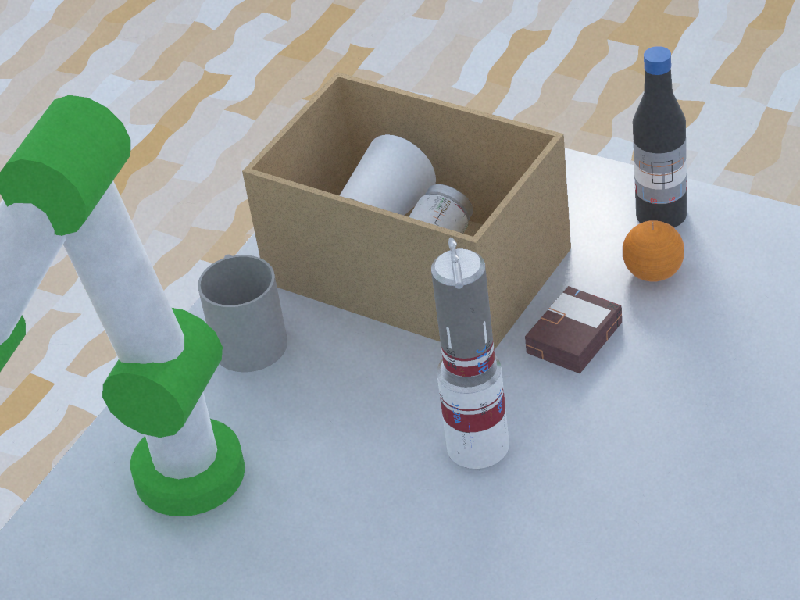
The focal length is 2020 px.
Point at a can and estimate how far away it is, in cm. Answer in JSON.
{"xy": [474, 416], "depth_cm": 206.0}
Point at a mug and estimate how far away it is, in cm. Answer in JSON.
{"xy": [244, 312], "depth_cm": 220.3}
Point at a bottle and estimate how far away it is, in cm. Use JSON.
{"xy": [659, 145], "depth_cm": 228.0}
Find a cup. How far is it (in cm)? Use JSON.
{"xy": [391, 175], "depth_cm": 229.7}
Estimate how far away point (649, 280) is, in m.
2.28
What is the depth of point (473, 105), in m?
3.77
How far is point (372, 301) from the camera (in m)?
2.29
